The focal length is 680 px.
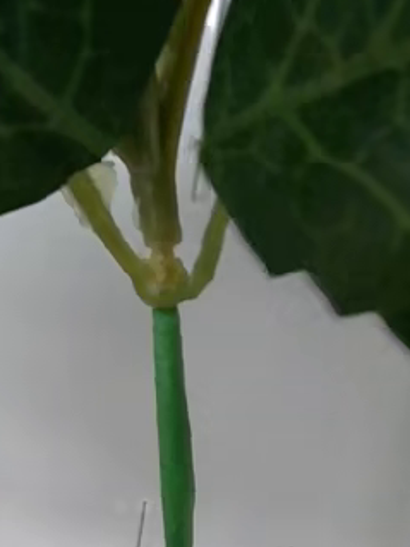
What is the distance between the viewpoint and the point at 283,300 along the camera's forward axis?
0.223 meters

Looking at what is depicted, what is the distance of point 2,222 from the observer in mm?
237

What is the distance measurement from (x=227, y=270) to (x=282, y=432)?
0.189ft

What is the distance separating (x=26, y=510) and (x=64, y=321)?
70 mm

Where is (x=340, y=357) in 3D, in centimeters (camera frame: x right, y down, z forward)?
(4.4, 2.8, 22.1)

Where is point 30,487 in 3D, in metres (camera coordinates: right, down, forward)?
(-0.063, 0.077, 0.231)

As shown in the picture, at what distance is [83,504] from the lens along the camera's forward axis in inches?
8.95

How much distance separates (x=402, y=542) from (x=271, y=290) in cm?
9.4

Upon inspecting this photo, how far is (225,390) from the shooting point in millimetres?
223

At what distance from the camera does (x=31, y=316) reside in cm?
23.4

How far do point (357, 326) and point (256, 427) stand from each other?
47mm

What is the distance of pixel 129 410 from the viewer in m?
0.227

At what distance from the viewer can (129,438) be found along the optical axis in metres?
0.226

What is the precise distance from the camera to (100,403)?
8.99 inches

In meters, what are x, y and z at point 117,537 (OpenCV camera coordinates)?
(-0.031, 0.093, 0.225)

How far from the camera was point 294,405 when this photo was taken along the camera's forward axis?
0.222 metres
